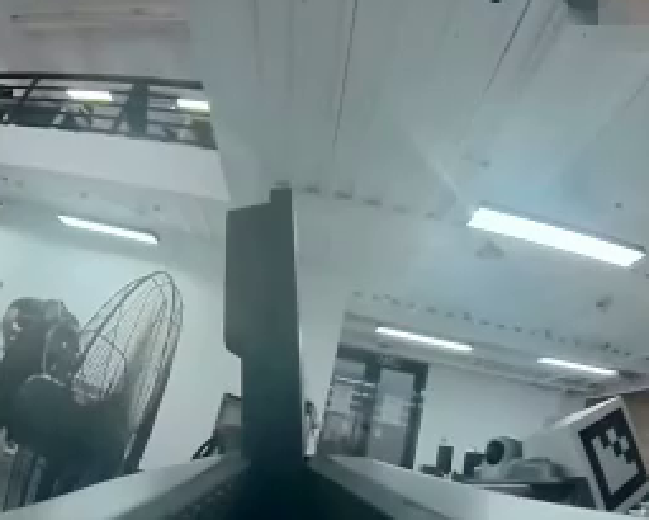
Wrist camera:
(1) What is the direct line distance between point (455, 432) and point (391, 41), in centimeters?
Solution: roughly 553 cm
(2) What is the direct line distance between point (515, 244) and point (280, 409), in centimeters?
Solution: roughly 337 cm
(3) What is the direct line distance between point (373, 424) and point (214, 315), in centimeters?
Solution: roughly 322 cm
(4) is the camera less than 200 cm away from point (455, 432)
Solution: no
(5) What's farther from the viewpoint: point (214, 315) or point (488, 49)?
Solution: point (214, 315)
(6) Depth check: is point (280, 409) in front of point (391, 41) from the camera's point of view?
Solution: yes
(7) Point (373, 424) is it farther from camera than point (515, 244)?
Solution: yes
